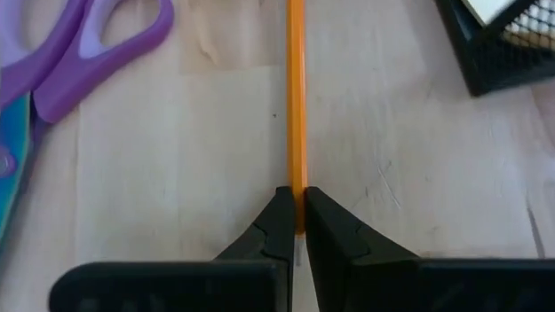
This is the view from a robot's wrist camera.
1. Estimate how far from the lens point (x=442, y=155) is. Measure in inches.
3.1 in.
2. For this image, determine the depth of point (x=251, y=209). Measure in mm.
81 mm.
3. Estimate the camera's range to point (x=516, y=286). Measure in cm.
3.5 cm.
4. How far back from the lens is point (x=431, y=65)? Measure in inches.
3.2 in.
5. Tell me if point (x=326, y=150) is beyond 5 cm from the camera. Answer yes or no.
Yes.
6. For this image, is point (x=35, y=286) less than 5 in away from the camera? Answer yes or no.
Yes.
